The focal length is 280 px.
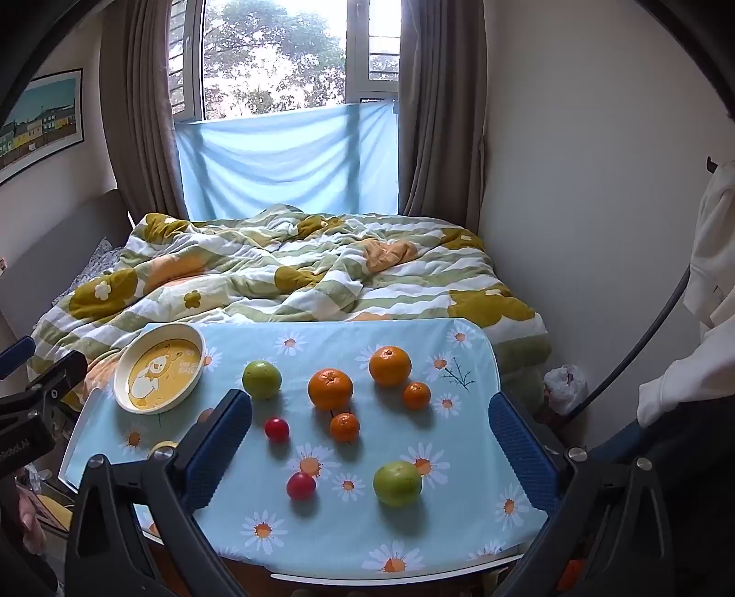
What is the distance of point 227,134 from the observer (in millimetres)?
1224

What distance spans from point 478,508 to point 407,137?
1.472 m

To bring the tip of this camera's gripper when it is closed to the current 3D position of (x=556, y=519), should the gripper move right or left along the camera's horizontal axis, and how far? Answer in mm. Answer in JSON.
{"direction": "right", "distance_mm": 44}

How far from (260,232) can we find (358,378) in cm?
96.6

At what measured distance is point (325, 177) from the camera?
146.6 centimetres

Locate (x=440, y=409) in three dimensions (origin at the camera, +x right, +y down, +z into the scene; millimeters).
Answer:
(100, 132, 363)

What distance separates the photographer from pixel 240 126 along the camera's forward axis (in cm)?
121.1

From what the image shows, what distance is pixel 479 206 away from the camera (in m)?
1.332

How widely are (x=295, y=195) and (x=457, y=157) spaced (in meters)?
0.934

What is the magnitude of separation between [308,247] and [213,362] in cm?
78.1

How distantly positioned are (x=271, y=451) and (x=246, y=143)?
5.252 ft

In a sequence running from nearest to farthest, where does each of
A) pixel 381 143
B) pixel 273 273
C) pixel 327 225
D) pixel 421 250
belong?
pixel 273 273, pixel 421 250, pixel 327 225, pixel 381 143

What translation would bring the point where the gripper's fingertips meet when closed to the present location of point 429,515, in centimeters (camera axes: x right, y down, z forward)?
(6.7, 18.8, 12.0)

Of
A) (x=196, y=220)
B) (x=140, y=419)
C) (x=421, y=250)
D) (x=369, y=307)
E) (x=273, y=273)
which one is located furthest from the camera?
(x=196, y=220)

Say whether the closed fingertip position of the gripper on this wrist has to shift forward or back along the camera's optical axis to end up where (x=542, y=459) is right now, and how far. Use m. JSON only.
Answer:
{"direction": "back", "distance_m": 0.064}

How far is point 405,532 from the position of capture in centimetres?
23.6

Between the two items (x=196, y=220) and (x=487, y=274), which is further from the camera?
(x=196, y=220)

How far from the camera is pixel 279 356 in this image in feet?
1.437

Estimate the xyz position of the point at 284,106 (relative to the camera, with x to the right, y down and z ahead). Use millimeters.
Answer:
(-464, -1145, 1201)

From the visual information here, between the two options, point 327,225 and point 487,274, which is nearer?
point 487,274

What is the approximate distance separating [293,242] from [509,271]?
0.949 metres

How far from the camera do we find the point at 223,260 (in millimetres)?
983

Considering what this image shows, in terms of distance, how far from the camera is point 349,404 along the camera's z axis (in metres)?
0.372

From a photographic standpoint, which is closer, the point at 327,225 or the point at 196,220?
the point at 327,225

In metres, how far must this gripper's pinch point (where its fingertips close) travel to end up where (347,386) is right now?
0.233

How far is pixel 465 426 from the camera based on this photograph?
0.340m

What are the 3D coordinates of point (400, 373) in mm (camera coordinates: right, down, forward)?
(43, 80, 371)
